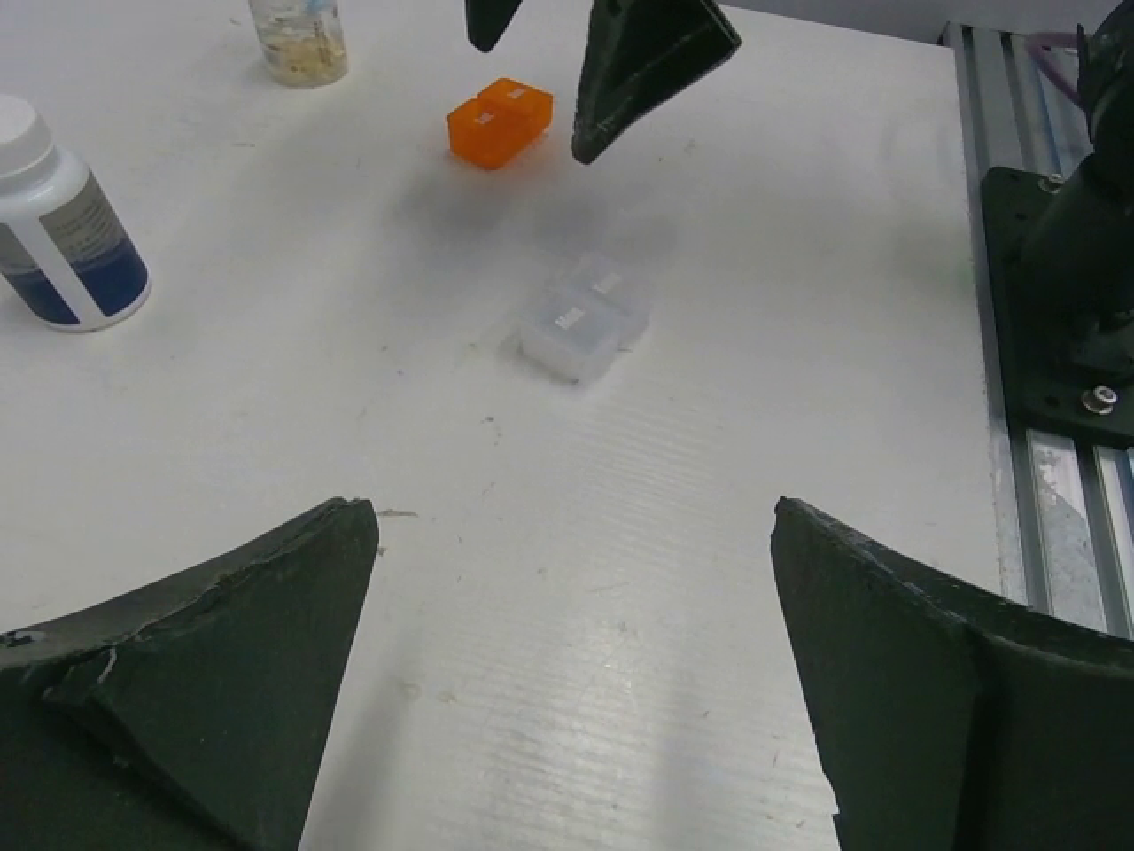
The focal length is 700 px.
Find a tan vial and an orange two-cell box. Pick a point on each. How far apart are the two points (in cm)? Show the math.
Tan vial: at (298, 39), depth ≈ 41.3 cm
Orange two-cell box: at (498, 121), depth ≈ 39.2 cm
Gap in the image plane ≈ 13.7 cm
Depth gap = 41.3 - 39.2 = 2.1 cm
Straight-line distance = √(gap in the image plane² + depth gap²) = √(13.7² + 2.1²) = 13.9 cm
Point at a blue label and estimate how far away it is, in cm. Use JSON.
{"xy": [54, 222], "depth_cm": 27.1}
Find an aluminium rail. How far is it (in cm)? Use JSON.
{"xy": [1062, 515], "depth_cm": 28.9}
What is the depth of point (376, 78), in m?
0.445
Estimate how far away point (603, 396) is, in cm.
30.6
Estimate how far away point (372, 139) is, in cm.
40.8
